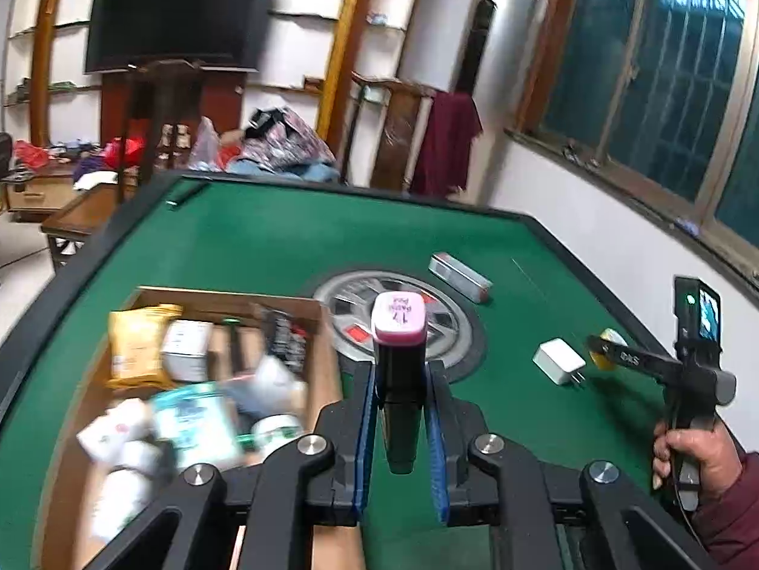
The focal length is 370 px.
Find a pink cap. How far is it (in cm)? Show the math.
Pixel: (400, 318)
Opposite edges: (371, 318), (425, 318)
Apparent span = 425 - 371 = 54 px
True span ≈ 1.3 cm
Distance from the camera = focal length * true span / apparent span = 370 * 1.3 / 54 = 8.9 cm
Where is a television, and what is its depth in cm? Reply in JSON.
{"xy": [178, 19], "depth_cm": 146.7}
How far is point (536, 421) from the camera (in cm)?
33.7
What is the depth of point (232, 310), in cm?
34.1
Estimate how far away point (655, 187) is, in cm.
122.5
